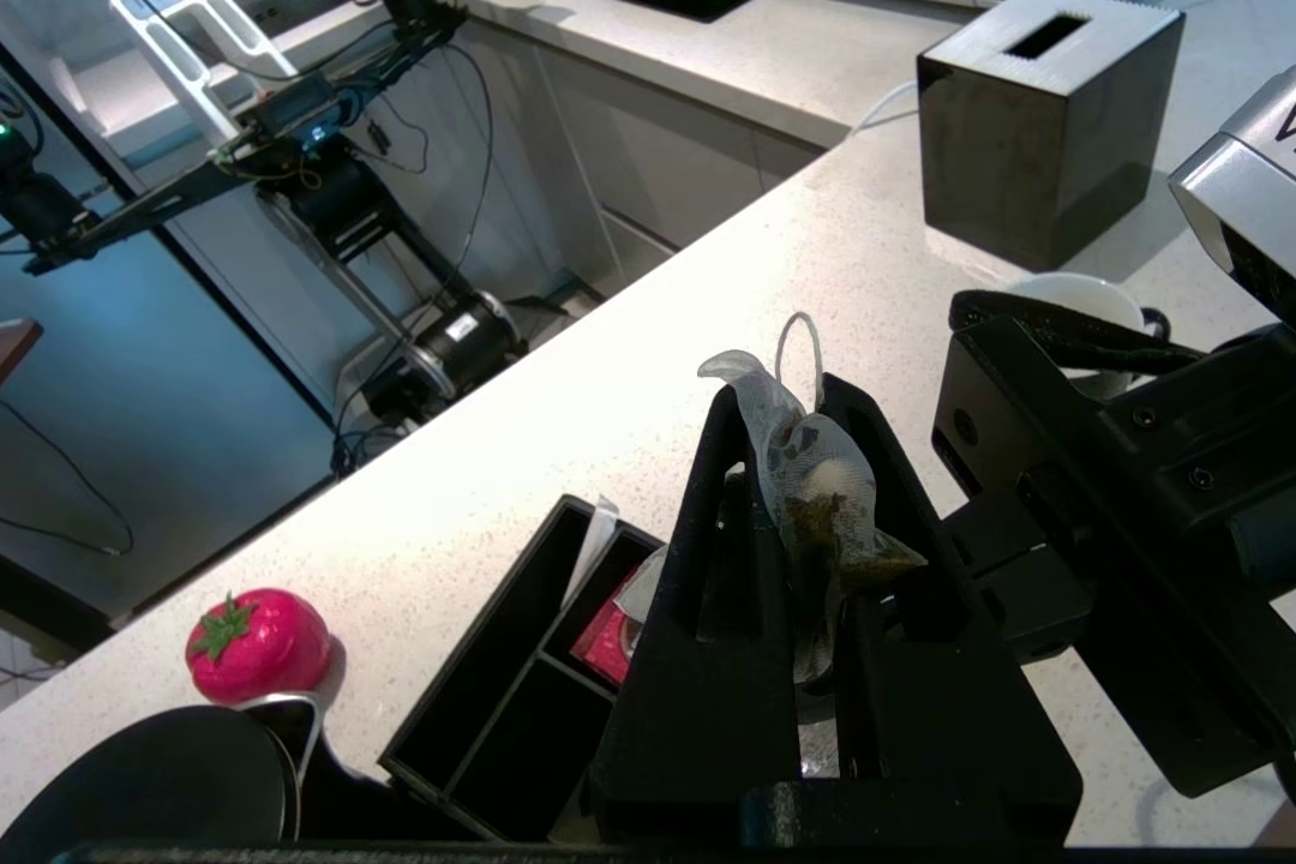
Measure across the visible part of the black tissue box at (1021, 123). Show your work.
Real span ≈ 18.3 cm
Endpoints: (918, 102), (1155, 151)
Span in pixels = √((1155 − 918)² + (151 − 102)²) = 242 px
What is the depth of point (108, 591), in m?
1.591
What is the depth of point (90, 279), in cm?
131.4
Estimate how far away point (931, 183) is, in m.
0.628
